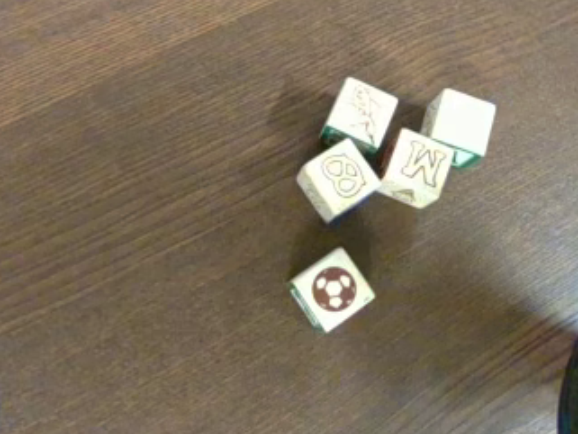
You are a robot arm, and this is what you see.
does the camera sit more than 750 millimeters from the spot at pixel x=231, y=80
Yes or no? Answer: No
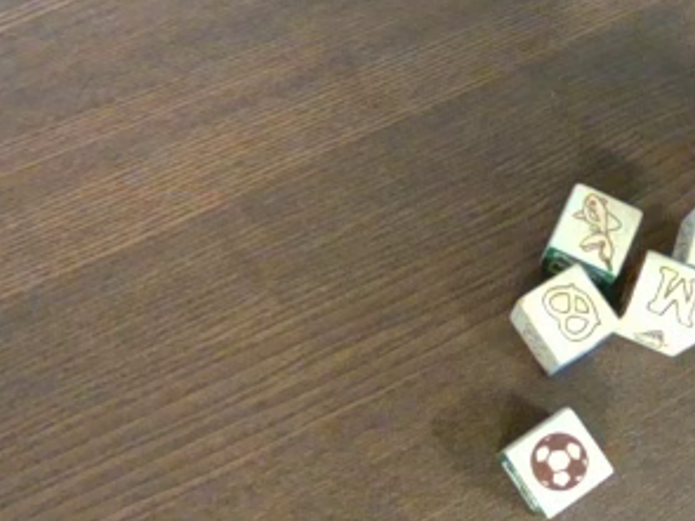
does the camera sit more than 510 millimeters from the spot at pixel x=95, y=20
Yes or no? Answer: No
